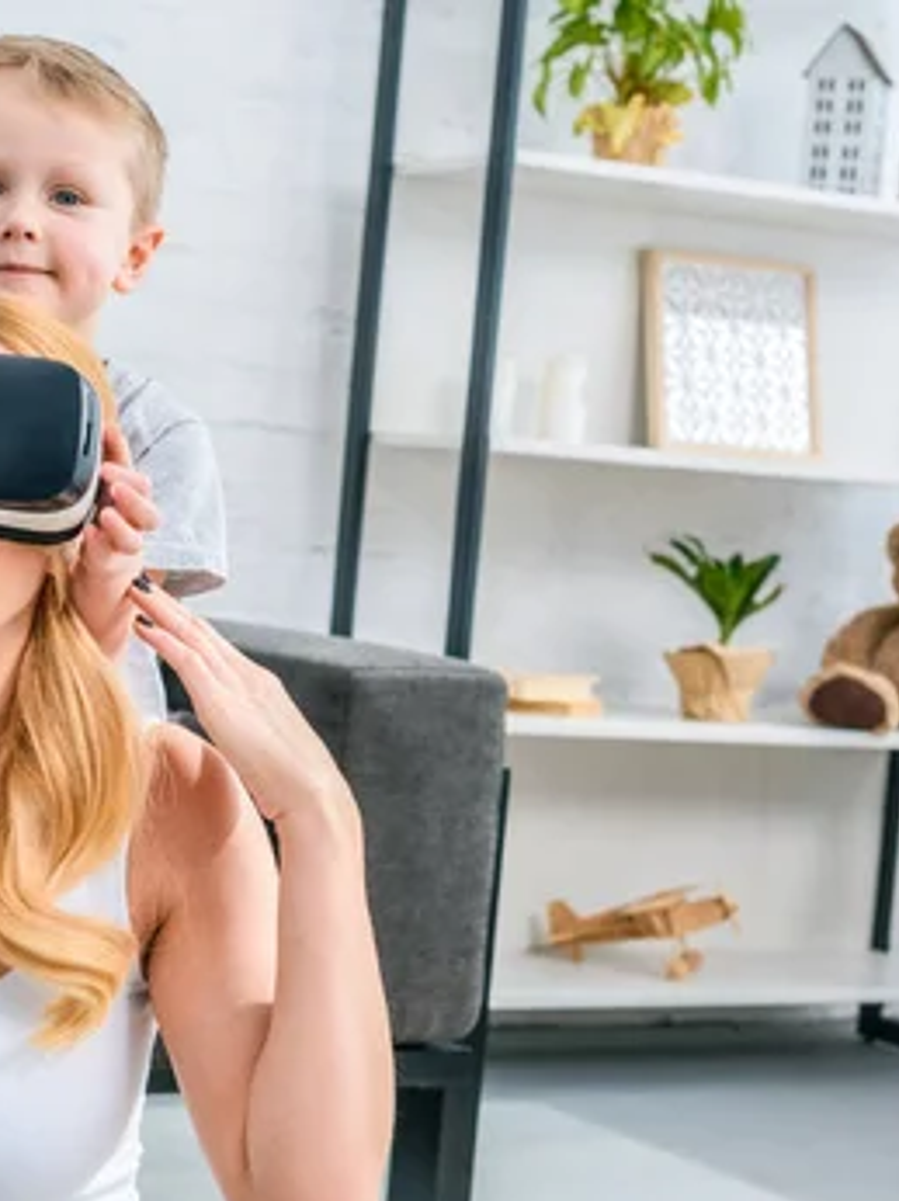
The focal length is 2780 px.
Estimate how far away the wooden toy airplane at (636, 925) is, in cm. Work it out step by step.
Edge pixels: (542, 921), (702, 954)
Physical span ≈ 23.1 cm
Apparent span = √((702 − 542)² + (954 − 921)²) = 163 px
Distance = focal length × physical span ÷ apparent span = 2780 × 23.1 ÷ 163 = 394.0 cm
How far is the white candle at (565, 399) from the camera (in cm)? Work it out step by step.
Edge pixels: (566, 354), (561, 444)
Physical span ≈ 12.1 cm
Apparent span = √((566 − 561)² + (444 − 354)²) = 90 px
Distance = focal length × physical span ÷ apparent span = 2780 × 12.1 ÷ 90 = 373.8 cm
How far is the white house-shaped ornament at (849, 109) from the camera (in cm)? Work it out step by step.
Edge pixels: (849, 22), (846, 194)
Physical span ≈ 24.1 cm
Apparent span = √((849 − 846)² + (194 − 22)²) = 172 px
Distance = focal length × physical span ÷ apparent span = 2780 × 24.1 ÷ 172 = 389.5 cm
